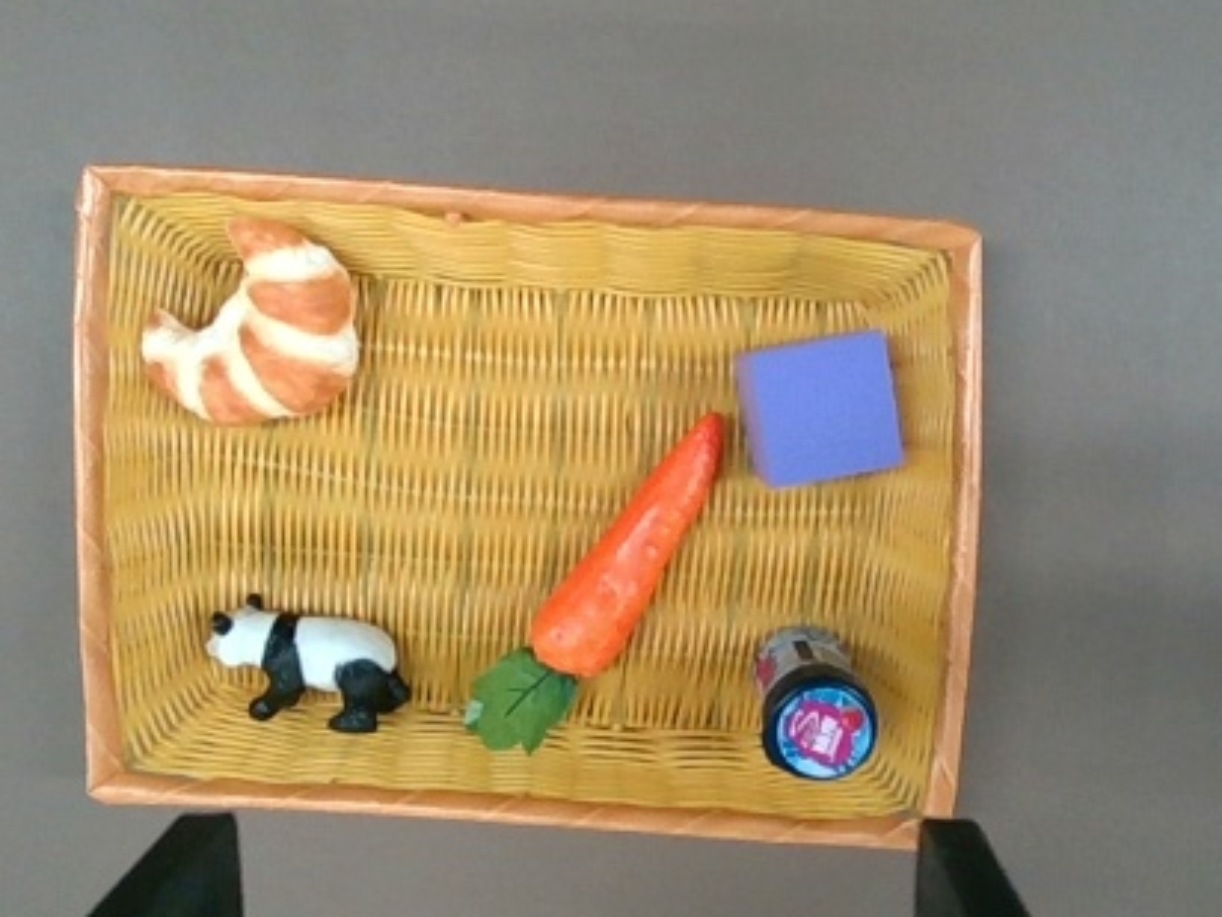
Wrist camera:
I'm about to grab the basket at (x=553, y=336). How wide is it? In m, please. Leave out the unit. 0.28
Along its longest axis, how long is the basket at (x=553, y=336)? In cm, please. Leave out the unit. 40
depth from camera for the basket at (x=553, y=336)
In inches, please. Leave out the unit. 22
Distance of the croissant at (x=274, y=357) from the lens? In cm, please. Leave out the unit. 51
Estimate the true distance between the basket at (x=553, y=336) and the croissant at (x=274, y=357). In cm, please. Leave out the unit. 13
